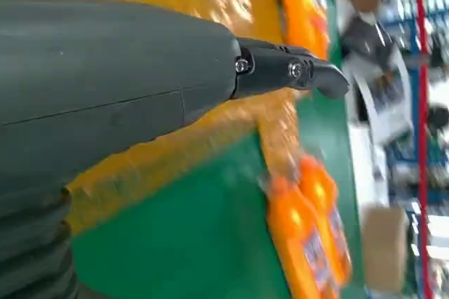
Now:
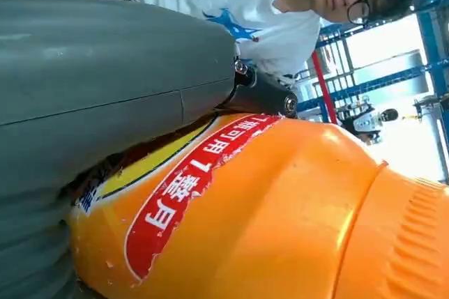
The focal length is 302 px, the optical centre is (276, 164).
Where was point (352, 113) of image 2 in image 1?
[442, 39]
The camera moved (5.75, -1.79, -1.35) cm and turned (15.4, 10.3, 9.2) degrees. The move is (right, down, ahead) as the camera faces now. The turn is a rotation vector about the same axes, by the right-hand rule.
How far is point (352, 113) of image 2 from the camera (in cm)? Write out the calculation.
Match in image 1: (442, 39)
Lens distortion: small
Corrected for the turn = (442, 39) rotated by (-15.4, -10.3, -9.2) degrees = (355, 115)
Shift in x = 355 - 352 = 3 px, too small to triangulate
Depth ~ 364.4 cm
